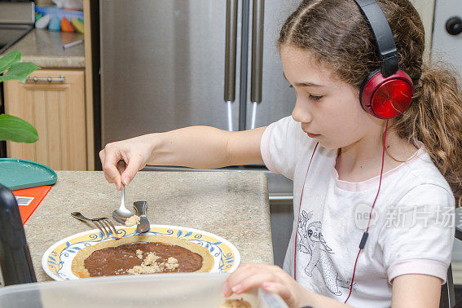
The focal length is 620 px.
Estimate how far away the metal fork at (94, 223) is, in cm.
117.1
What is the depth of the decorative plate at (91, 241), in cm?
106.4
